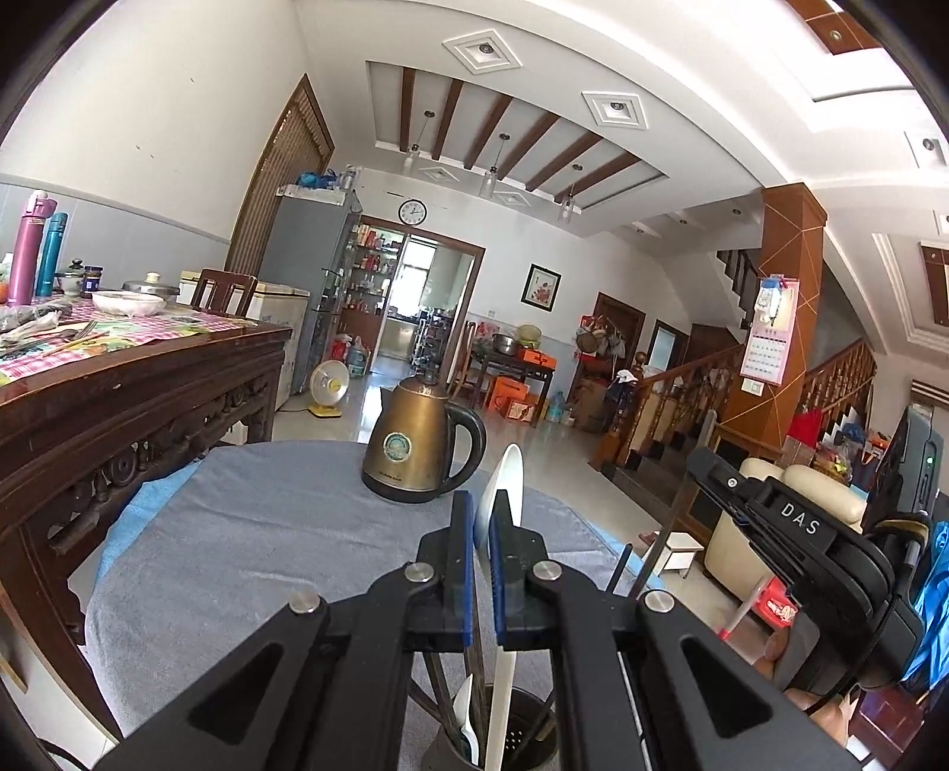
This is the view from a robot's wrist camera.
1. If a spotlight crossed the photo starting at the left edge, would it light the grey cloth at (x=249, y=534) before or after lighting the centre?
before
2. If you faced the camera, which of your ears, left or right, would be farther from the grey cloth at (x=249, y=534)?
left
